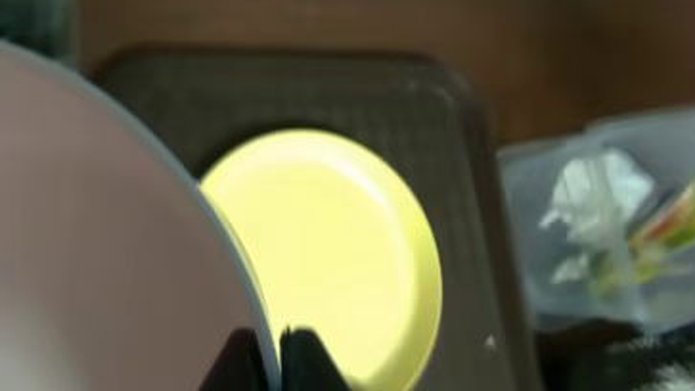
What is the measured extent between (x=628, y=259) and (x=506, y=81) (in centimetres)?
16.5

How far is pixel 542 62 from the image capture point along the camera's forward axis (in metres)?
0.552

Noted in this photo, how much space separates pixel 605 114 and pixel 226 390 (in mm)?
568

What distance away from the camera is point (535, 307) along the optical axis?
48.7 centimetres

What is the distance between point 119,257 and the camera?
11.9 centimetres

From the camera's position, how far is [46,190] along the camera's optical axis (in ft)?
0.385

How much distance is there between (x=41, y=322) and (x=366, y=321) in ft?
1.020

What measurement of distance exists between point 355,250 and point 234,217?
8.6 centimetres

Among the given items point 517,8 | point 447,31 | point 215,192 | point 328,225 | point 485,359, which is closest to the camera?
point 215,192

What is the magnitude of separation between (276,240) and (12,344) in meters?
0.278

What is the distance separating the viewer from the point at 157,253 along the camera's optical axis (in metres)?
0.117

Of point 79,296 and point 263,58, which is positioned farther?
point 263,58

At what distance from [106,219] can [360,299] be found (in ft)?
1.031

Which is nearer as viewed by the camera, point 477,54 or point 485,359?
point 485,359

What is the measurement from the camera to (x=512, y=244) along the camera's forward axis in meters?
0.481

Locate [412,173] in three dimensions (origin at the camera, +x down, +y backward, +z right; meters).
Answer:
(-0.017, -0.463, 0.045)

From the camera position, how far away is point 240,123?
1.324 ft

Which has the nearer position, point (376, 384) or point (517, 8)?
point (376, 384)

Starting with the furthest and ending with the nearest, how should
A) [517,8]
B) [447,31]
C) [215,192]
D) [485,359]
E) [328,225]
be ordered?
[517,8] → [447,31] → [485,359] → [328,225] → [215,192]

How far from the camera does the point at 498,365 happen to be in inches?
18.54

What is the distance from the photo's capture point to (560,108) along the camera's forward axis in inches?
21.71

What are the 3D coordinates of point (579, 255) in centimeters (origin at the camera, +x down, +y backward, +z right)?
(4.4, -49.7, 17.1)

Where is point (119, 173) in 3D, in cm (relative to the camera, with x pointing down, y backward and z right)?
(-0.4, -11.6, -4.4)
